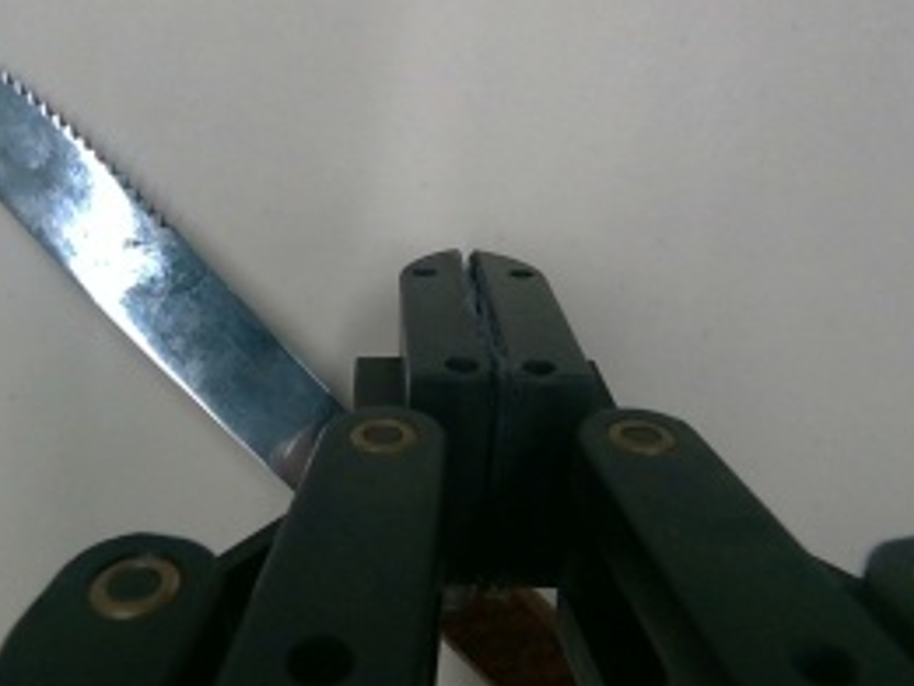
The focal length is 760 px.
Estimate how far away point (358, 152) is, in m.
0.108
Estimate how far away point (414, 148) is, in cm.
10.8
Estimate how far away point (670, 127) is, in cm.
10.8
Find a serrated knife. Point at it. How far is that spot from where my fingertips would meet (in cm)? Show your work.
Where the fingertips would meet: pixel (481, 363), depth ~ 11.2 cm
Serrated knife: pixel (106, 246), depth ~ 10.8 cm
Forward = object depth - fingertip depth = 10.8 - 11.2 = -0.4 cm
Right of the fingertips ~ -5.3 cm
Down from the fingertips ~ -1.7 cm
Straight-line distance = sqrt(forward**2 + right**2 + down**2) = sqrt((-0.4)**2 + (-5.3)**2 + (-1.7)**2) = 5.6 cm
